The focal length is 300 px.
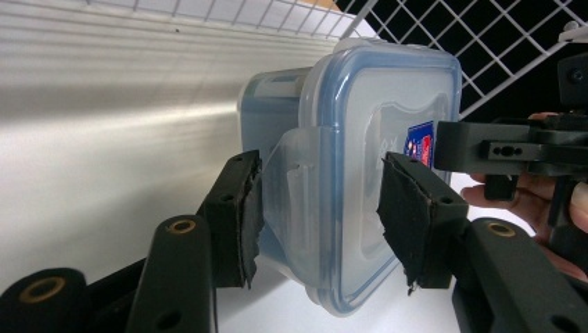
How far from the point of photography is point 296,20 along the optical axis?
31.4 centimetres

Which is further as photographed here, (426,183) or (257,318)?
(257,318)

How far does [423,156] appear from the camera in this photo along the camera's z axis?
0.147 m

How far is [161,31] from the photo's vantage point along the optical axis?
0.194m

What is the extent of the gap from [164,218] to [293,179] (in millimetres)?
73

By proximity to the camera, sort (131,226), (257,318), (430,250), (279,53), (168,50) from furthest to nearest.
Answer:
(279,53) → (168,50) → (257,318) → (131,226) → (430,250)

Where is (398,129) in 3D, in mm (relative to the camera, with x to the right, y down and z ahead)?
(42, -15, 121)

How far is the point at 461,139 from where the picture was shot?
0.459ft

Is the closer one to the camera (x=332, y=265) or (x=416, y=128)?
(x=332, y=265)

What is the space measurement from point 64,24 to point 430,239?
19.8 centimetres

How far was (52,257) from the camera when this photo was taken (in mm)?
104

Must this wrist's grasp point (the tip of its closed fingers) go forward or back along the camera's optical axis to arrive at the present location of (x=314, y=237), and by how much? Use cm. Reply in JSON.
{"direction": "back", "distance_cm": 2.1}

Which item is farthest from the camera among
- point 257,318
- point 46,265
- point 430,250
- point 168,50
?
point 168,50

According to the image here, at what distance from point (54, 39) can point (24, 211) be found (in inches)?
3.65

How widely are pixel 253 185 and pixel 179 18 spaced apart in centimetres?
17.8

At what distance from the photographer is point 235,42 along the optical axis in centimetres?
23.2

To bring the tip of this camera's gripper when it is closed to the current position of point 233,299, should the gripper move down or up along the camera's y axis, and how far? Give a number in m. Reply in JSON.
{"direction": "down", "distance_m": 0.056}

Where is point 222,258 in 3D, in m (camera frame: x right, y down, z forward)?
(-0.018, 0.023, 0.076)

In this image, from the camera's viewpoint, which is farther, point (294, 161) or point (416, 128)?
point (416, 128)

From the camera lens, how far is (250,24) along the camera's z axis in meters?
0.254

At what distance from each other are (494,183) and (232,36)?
21.2cm

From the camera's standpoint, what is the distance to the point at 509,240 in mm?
62

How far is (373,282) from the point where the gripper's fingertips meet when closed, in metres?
0.044

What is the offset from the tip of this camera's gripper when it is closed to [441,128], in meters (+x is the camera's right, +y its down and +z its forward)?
(0.061, -0.026, 0.030)

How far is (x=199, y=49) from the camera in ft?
0.670

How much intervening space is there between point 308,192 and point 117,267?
81 mm

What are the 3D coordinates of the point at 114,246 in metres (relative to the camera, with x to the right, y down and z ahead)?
(-0.070, 0.031, 0.117)
